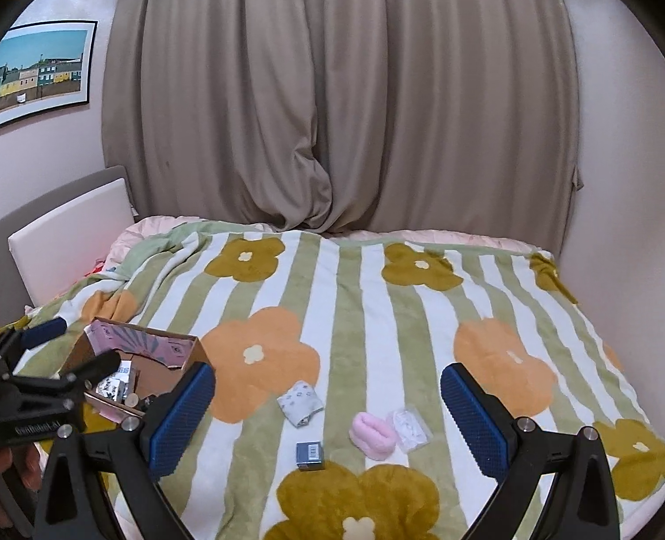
[request] Between the small blue carton at pixel 310,456 and the spot at 544,260, what's the distance?
[reply] Close to 97.7 cm.
[request] what is distance of the spot at 224,174 to the camera
[reply] It's roughly 106.3 cm from the lens.
[request] Need depth of the bed at pixel 414,297 from the camera.
[reply] Approximately 62.4 cm.
[request] Which lies at a shorter distance from the camera: the folded cloth at pixel 301,405 or the pink roll at pixel 372,434?
[reply] I'd say the pink roll.
[request] Please tell me the depth of the spot at 421,282 as seen from the camera.
[reply] Its depth is about 71.0 cm.
[request] What depth would a depth sensor at the camera report for the small blue carton at pixel 310,456?
[reply] The camera is 32.2 cm from the small blue carton at pixel 310,456.
[request] Which of the spot at 224,236 or the spot at 284,414 is the shorter distance from the camera?
[reply] The spot at 284,414 is nearer.
[request] Can you tell me which is farther away, the spot at 467,224 or the spot at 544,260?
[reply] That would be the spot at 467,224.
